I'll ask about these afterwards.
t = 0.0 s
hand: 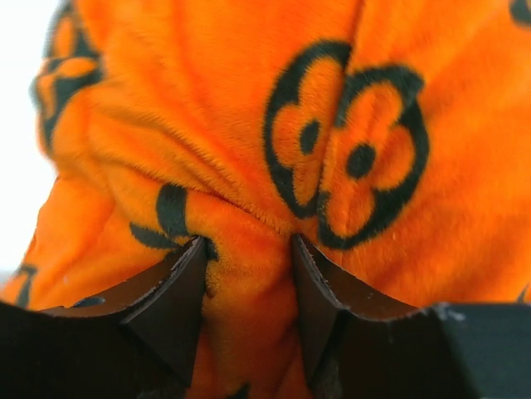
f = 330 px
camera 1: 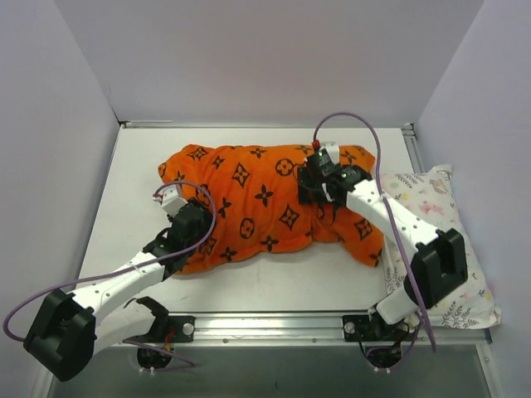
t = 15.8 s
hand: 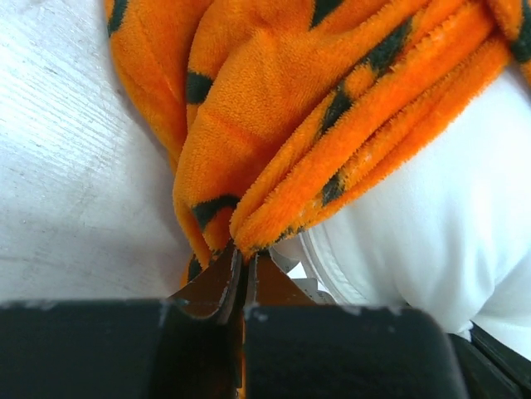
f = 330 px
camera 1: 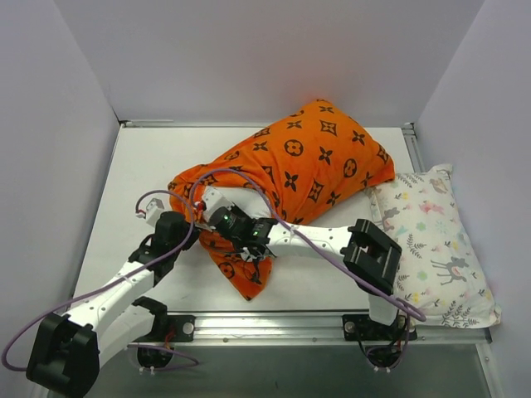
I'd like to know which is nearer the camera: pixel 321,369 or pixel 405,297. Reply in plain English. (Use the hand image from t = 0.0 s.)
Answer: Pixel 321,369 is the nearer one.
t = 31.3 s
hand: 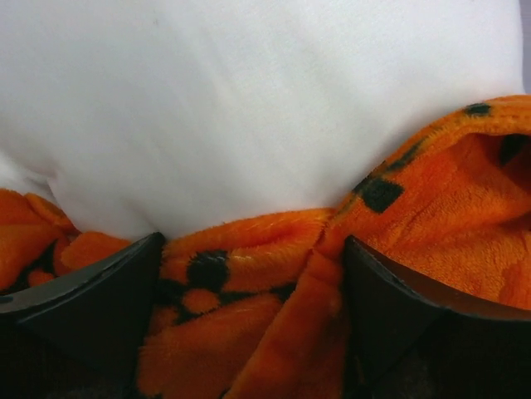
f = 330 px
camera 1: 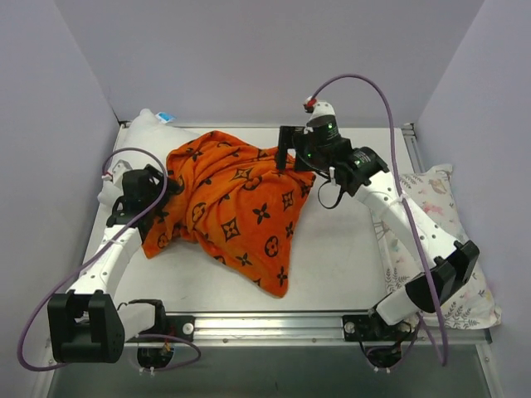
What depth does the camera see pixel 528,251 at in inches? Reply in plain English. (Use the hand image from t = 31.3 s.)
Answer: The camera is 5.5 in from pixel 528,251.
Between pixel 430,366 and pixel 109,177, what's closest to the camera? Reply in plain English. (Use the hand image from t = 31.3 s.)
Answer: I'd say pixel 430,366.
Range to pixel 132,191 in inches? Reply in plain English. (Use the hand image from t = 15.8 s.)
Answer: Close to 6.9 in.
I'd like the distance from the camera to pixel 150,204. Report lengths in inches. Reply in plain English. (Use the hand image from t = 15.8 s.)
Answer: Roughly 7.2 in.
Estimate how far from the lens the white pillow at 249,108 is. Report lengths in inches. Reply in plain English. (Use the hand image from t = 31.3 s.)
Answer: Close to 5.1 in.
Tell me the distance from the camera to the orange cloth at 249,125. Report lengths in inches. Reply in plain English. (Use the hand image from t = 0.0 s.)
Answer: Looks like 5.6 in.
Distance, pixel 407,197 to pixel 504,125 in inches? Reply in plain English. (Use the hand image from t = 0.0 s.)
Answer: About 1.9 in.
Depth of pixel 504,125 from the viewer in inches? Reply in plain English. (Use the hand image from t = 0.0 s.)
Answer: Maybe 5.2 in.
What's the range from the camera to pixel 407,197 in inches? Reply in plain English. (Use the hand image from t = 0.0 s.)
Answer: Its depth is about 5.3 in.
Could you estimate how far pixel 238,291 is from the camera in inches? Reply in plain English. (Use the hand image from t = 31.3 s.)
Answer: About 5.4 in.
